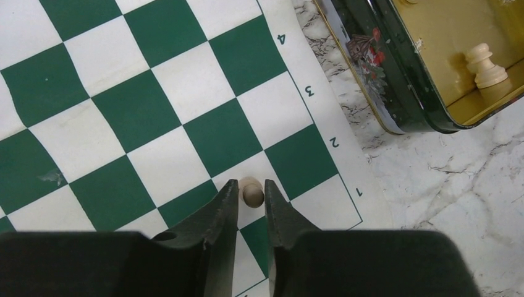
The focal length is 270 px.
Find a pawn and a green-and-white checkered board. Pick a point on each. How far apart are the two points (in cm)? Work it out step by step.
Pawn: pixel (492, 74), depth: about 17.1 cm
Green-and-white checkered board: pixel (159, 105), depth: about 16.0 cm
Gap across the image: about 21.2 cm
Depth gap = 17.1 - 16.0 = 1.1 cm
Distance = sqrt(gap across the image^2 + depth gap^2) = sqrt(21.2^2 + 1.1^2) = 21.2 cm
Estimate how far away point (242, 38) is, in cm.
16.4
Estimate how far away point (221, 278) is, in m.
0.080
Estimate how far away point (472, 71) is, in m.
0.181
